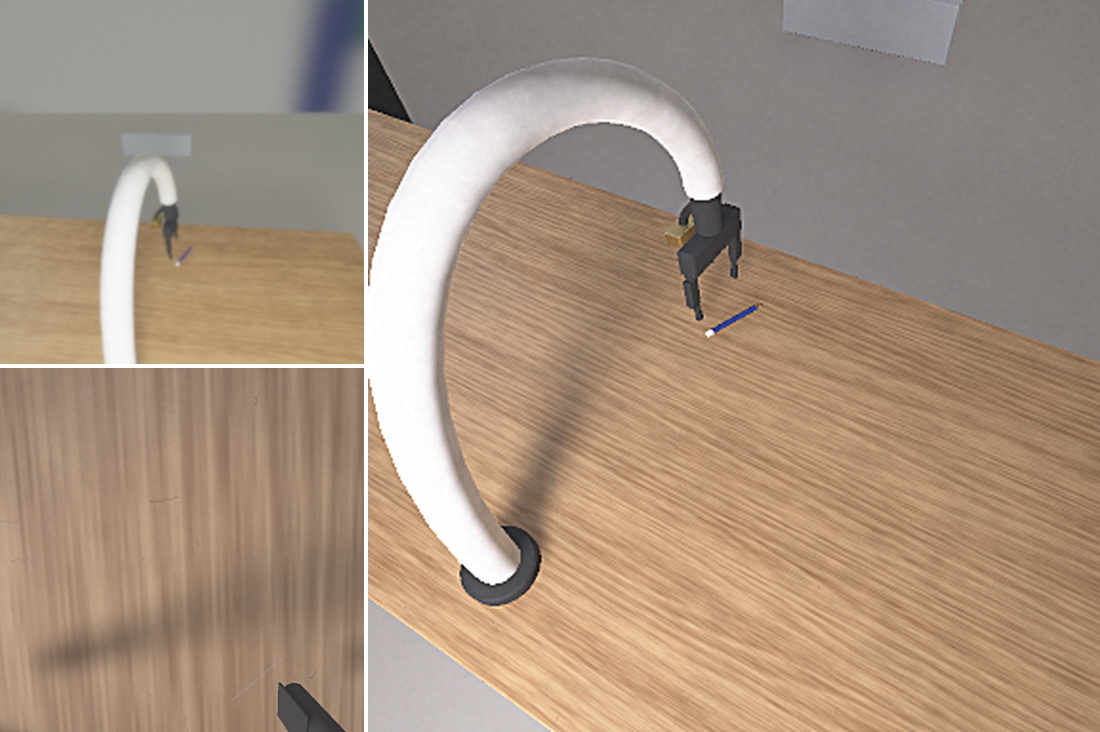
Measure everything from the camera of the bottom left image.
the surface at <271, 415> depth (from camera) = 4.1 in.
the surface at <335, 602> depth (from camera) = 4.5 in.
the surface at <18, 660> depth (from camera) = 4.1 in.
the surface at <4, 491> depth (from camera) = 3.9 in.
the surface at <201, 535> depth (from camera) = 4.2 in.
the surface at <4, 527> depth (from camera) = 3.9 in.
